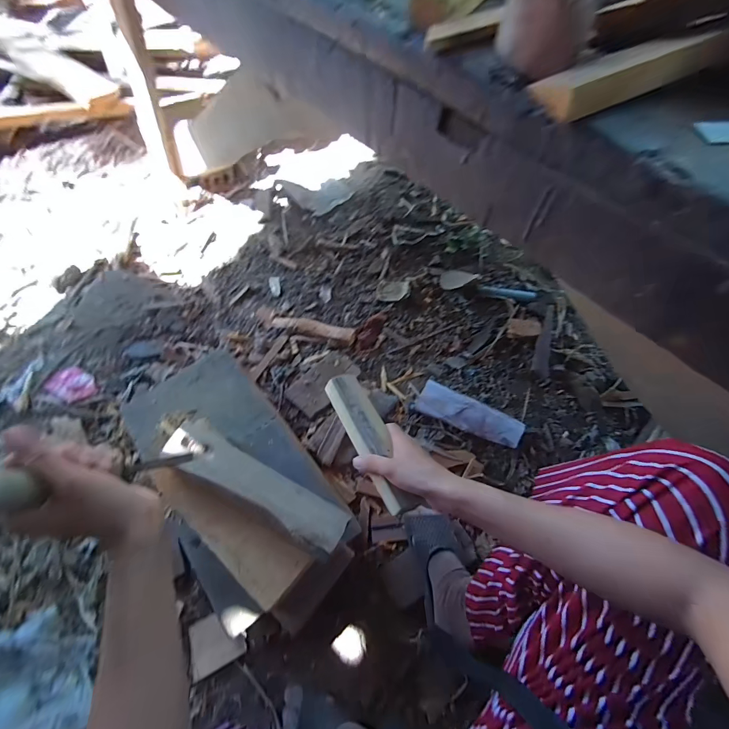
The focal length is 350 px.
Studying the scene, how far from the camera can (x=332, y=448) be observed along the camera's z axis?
72.1 centimetres

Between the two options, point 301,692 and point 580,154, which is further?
point 301,692

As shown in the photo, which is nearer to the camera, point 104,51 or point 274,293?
point 274,293

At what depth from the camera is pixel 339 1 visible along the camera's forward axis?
1.382 ft

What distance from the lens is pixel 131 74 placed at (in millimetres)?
1242

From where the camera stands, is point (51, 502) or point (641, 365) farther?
point (641, 365)

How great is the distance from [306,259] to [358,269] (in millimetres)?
156

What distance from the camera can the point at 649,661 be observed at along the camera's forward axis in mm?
327

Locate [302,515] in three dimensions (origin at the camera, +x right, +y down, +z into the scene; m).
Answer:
(-0.078, 0.193, 0.450)

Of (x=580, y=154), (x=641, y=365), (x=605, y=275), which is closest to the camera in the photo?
(x=580, y=154)

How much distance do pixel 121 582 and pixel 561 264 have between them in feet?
1.663

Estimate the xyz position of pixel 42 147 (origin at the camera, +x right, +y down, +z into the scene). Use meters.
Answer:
(-1.045, -0.703, 1.191)

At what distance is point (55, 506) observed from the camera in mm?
272

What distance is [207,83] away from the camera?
1.242m

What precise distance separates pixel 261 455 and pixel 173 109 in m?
1.105

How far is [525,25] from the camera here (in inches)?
12.84

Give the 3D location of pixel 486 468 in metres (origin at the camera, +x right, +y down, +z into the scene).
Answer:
(0.261, 0.222, 0.745)

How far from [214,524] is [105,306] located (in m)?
0.736

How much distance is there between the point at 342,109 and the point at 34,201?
1.135 metres

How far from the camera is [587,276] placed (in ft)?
1.205

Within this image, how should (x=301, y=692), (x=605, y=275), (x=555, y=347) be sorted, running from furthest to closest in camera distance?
(x=555, y=347) → (x=301, y=692) → (x=605, y=275)

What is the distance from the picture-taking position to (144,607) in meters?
0.289

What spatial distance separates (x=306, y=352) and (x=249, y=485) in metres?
0.450
